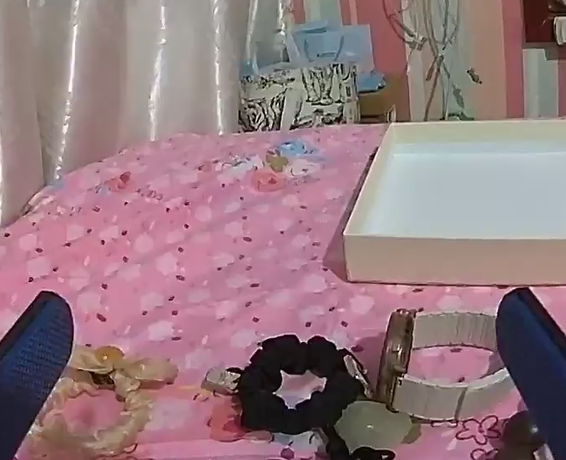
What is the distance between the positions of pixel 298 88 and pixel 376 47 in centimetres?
43.5

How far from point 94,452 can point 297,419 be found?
0.09 meters

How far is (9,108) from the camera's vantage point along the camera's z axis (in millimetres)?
451

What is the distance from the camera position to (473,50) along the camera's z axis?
1.10m

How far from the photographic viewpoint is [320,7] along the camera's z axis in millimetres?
1170

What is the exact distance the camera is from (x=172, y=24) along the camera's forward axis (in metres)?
0.68

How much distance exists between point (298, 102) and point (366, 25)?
44.9 cm

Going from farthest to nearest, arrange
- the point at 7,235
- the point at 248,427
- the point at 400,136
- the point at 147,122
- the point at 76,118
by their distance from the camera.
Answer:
1. the point at 147,122
2. the point at 76,118
3. the point at 400,136
4. the point at 7,235
5. the point at 248,427

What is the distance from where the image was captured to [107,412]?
0.23 metres

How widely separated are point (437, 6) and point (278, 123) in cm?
54.9

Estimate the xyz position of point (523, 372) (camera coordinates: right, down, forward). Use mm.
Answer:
(48, 30, 93)

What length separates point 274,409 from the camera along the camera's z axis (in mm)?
213

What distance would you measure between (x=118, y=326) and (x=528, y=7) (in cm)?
113.1

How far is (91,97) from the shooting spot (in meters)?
0.59

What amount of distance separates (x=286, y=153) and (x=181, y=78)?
10.91 inches

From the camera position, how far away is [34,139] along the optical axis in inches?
19.75

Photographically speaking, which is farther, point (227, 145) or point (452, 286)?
point (227, 145)

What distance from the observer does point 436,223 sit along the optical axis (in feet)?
1.23

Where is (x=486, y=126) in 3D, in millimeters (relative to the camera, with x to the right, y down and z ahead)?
(201, -98, 475)

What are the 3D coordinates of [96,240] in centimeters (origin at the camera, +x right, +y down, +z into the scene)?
(-13.5, 1.0, 35.9)

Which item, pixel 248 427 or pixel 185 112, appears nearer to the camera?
pixel 248 427

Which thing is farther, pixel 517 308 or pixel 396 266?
pixel 396 266

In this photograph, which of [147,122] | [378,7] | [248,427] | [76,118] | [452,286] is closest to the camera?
[248,427]
